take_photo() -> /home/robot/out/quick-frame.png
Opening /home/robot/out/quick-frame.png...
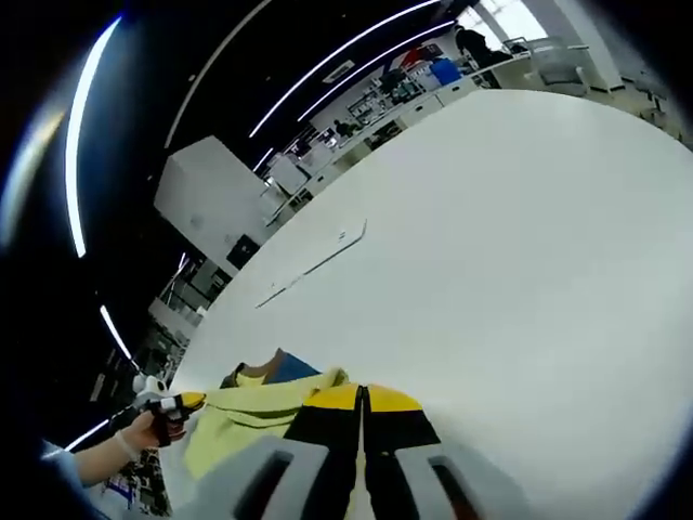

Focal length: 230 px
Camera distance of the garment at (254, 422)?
17.3 cm.
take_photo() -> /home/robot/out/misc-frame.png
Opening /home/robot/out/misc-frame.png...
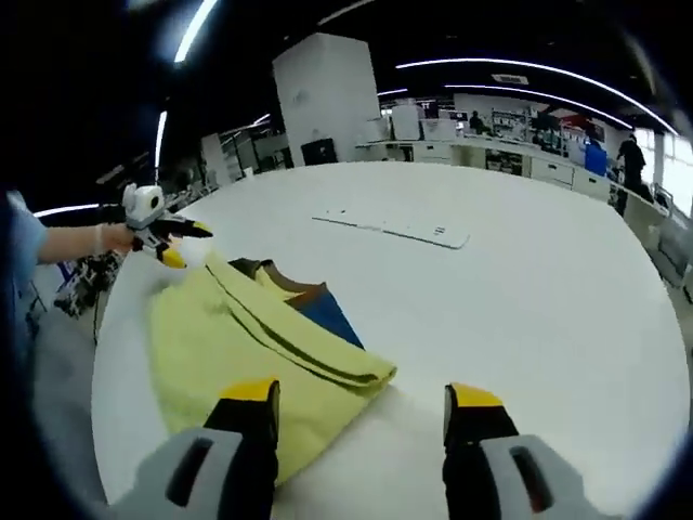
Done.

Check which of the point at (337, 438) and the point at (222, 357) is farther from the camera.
The point at (222, 357).
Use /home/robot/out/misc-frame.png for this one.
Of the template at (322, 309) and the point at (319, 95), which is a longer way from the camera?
The point at (319, 95).
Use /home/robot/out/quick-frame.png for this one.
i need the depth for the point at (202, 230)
249.7 cm.
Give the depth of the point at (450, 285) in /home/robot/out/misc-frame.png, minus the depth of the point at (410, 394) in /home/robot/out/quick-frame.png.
11.1 cm.
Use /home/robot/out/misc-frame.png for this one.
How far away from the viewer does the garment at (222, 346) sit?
19.4 cm.
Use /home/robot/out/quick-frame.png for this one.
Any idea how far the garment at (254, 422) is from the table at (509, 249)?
26.0 cm.
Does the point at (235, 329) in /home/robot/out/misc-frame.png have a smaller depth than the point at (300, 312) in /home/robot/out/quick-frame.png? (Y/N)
Y.
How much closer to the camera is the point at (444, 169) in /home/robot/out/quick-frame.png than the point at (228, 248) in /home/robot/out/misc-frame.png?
12.9 cm.
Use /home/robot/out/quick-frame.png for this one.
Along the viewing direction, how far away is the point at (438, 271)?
16.4 cm.
